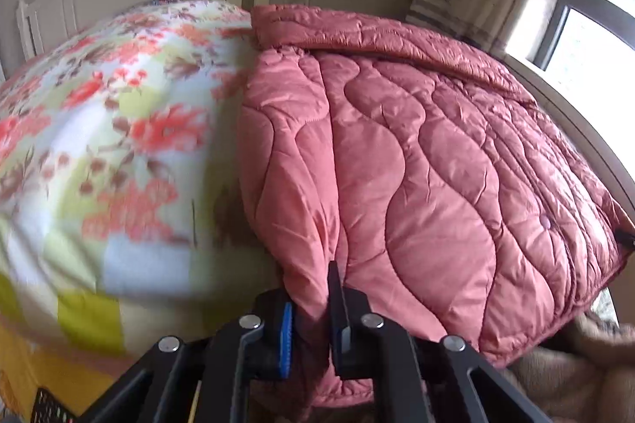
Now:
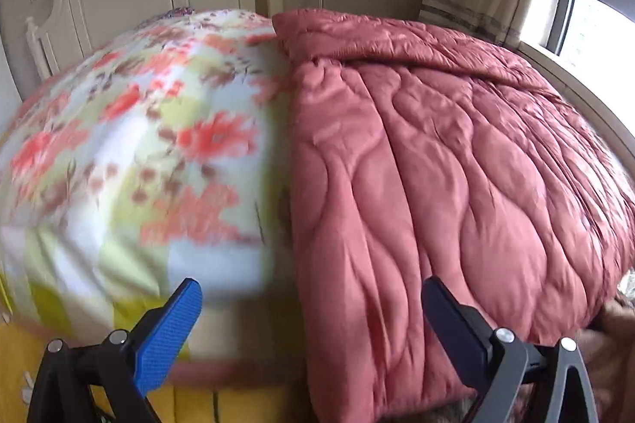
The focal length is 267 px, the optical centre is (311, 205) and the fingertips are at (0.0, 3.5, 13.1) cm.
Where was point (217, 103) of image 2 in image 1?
[176, 95]
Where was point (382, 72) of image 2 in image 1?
[343, 63]
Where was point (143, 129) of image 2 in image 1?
[99, 118]
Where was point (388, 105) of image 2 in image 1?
[338, 91]
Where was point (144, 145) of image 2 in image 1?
[98, 136]
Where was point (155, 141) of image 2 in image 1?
[109, 132]
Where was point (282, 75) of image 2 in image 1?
[246, 69]
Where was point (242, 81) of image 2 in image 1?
[206, 74]
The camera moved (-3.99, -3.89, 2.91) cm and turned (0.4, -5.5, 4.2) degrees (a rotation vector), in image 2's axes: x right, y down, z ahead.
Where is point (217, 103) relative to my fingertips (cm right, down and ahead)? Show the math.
In image 1: (176, 95)
Lens distortion: too large to triangulate
Estimated depth ≈ 24.3 cm
Right of the camera ≈ -9.4 cm
Down from the camera ≈ -10.3 cm
From the fingertips = (right, down, depth) - fingertips = (-9.4, -10.3, 24.3) - (0.0, 3.5, 13.1) = (-9.4, -13.8, 11.2) cm
If I closed now, would that point be between the fingertips? no
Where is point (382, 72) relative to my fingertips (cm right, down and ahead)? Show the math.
In image 1: (343, 63)
Lens distortion: too large to triangulate
Estimated depth ≈ 23.2 cm
Right of the camera ≈ 7.0 cm
Down from the camera ≈ -13.1 cm
From the fingertips = (right, down, depth) - fingertips = (7.0, -13.1, 23.2) - (0.0, 3.5, 13.1) = (7.0, -16.6, 10.1) cm
If I closed now, would that point be between the fingertips? no
